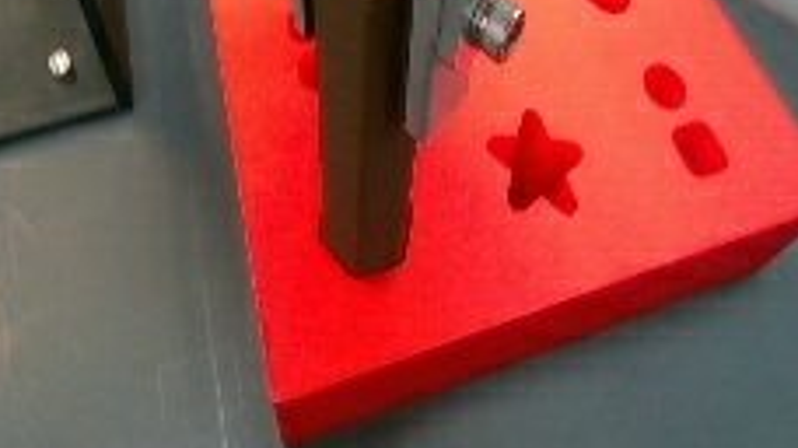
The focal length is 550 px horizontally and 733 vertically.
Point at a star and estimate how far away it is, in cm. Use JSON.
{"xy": [540, 166], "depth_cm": 22.8}
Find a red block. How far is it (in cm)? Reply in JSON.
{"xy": [631, 155], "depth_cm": 21.6}
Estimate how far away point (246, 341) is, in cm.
23.0
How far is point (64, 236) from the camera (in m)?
0.25
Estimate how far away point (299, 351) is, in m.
0.18
